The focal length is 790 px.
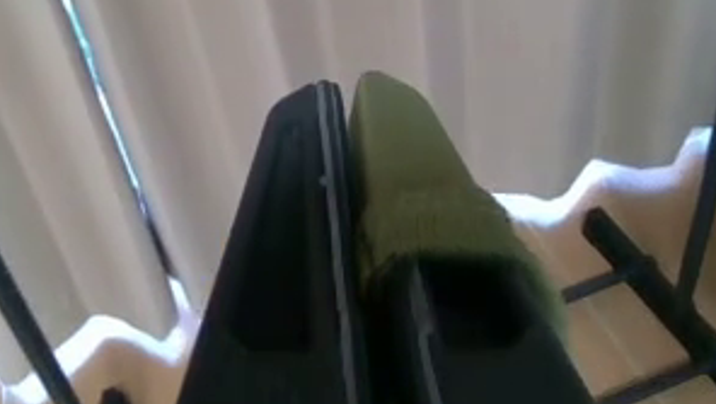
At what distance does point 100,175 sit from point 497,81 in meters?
0.528

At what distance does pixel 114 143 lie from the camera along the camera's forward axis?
899mm

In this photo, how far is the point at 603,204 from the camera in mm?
1242

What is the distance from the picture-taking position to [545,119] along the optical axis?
1124mm

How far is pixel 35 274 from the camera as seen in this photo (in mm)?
1022

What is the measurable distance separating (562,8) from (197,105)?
47.0 cm

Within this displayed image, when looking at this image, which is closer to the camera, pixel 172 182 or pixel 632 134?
pixel 172 182

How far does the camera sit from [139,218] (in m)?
0.980

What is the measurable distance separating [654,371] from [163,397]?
64.4 centimetres

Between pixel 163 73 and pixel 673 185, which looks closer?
pixel 163 73

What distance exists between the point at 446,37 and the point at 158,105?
1.172 ft

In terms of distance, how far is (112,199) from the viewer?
37.15 inches

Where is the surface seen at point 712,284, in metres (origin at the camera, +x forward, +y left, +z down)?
(1.132, -0.478, 0.109)

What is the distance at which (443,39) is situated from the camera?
96.4 cm

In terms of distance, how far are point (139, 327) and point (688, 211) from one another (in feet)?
2.721

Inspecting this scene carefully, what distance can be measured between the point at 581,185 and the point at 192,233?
1.980 feet

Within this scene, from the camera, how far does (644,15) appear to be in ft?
3.466

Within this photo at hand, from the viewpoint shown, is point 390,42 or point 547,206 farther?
point 547,206

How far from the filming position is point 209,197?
102.7 centimetres

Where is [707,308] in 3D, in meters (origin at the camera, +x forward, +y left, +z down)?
(1.108, -0.461, 0.139)

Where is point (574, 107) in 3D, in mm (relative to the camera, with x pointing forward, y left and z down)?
(1122, -297, -134)
